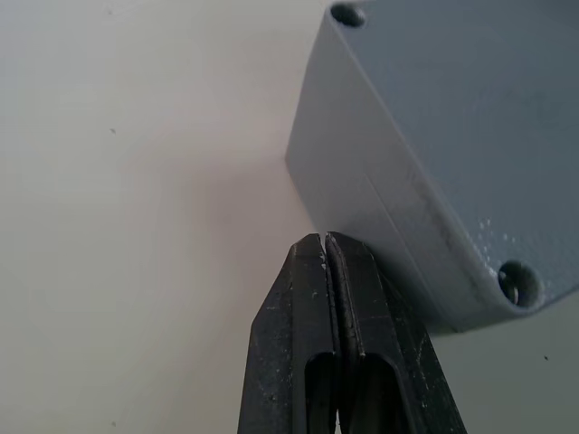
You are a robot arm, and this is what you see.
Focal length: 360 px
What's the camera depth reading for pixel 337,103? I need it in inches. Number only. 3.0
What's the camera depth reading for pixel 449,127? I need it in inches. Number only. 2.6
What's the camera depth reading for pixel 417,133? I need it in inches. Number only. 2.5
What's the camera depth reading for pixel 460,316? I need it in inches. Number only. 2.6
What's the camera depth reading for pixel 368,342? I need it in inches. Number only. 2.3
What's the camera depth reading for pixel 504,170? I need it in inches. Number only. 2.6
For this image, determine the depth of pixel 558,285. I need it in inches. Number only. 2.4
